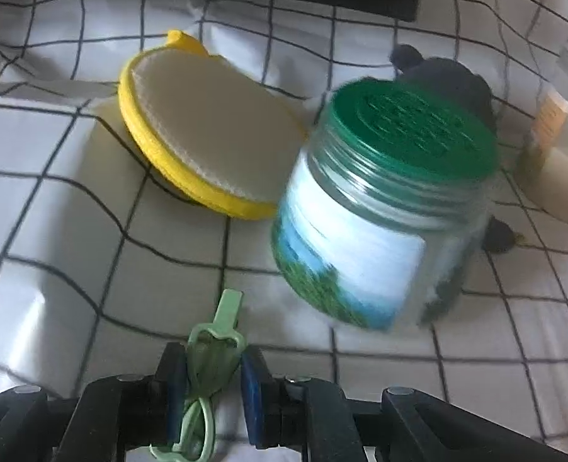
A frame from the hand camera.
The camera sees the point at column 255, row 135 at a depth of 23.7 cm.
The camera sees the point at column 22, row 4 at a depth of 29.5 cm.
The camera sees the point at column 512, row 162 at a depth of 31.8 cm.
The camera sees the point at column 333, row 401 at a depth of 9.2 cm.
The camera sees the point at column 471, row 32 at a depth of 31.7 cm.
The camera sees the point at column 216, row 365 at a depth of 14.1 cm.
